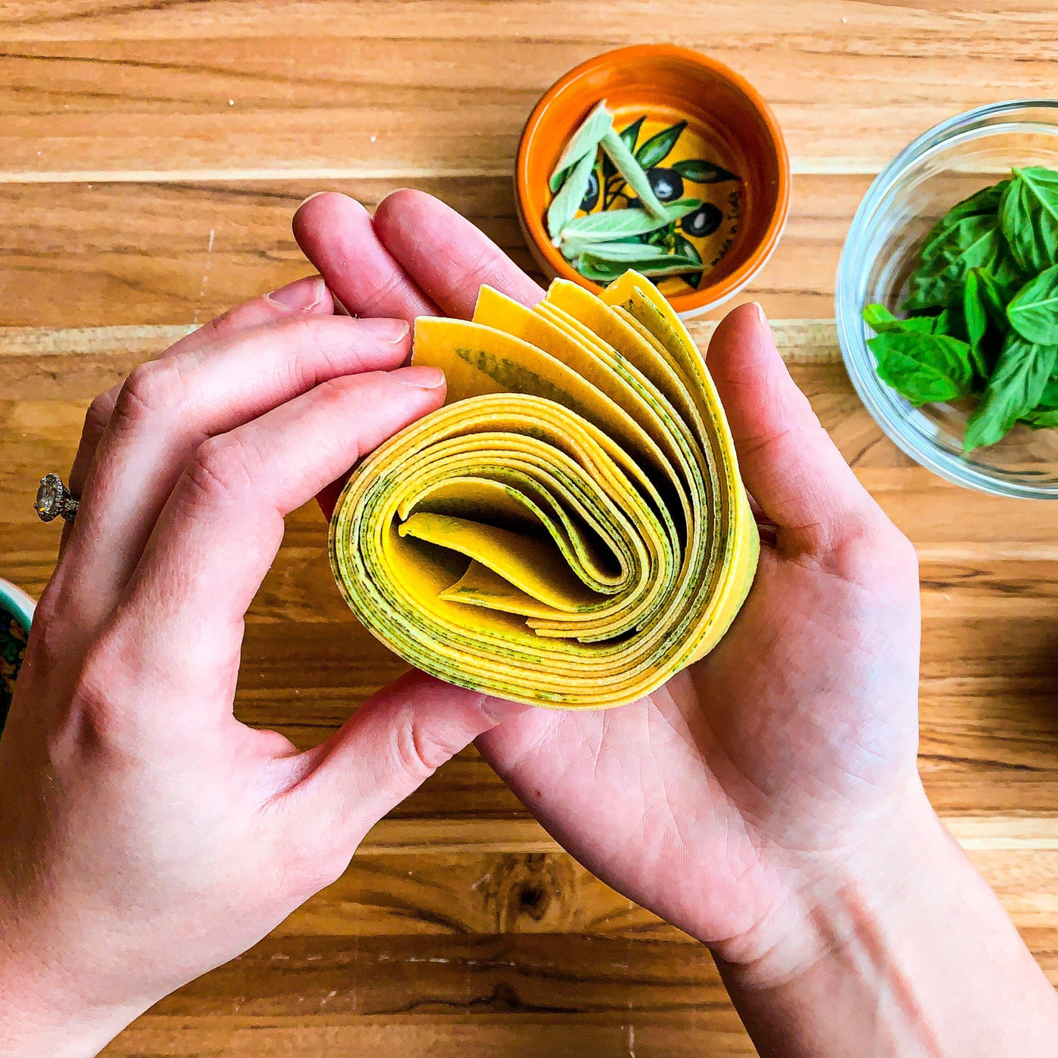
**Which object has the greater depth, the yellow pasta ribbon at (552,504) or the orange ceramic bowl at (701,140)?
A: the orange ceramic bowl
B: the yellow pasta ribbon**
A

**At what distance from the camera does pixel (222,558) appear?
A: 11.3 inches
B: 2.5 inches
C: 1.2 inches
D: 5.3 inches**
A

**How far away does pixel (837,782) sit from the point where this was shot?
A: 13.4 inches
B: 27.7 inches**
A

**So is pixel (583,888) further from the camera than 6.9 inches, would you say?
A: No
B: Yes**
B

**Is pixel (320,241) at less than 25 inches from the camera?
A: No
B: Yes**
B

